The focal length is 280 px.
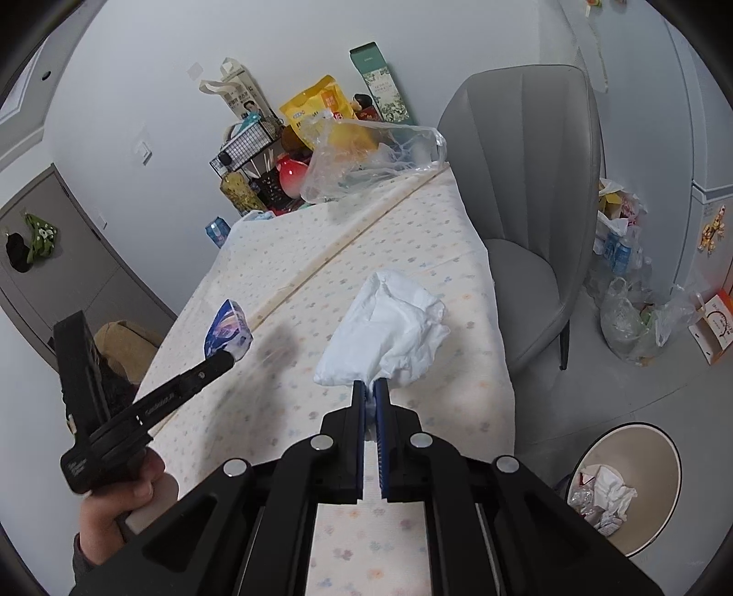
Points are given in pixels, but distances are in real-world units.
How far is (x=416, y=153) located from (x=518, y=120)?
29.5 centimetres

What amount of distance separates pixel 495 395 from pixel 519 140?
59.9cm

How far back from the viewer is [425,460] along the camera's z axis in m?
0.07

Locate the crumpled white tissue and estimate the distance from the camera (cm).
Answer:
(390, 330), 13.5 cm

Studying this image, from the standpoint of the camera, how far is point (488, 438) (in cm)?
15.4

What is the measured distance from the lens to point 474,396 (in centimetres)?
17.6

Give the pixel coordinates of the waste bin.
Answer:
(660, 463)

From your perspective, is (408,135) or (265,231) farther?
(265,231)

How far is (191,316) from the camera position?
0.56 metres

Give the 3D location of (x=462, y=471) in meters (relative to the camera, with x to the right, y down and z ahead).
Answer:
(0.026, 0.042, 0.063)

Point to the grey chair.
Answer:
(527,193)

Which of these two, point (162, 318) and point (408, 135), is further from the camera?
point (162, 318)

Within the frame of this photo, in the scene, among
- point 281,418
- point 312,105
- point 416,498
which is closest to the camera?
point 416,498

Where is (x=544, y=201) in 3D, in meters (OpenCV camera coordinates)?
(0.387, -0.247, 0.487)

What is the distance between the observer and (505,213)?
63.6cm

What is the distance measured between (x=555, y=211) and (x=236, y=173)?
88.5 centimetres

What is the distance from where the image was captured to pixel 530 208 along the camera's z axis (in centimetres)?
55.4

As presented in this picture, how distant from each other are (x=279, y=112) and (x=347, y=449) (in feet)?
3.51

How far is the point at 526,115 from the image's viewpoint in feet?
1.37

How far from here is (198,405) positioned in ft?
1.05
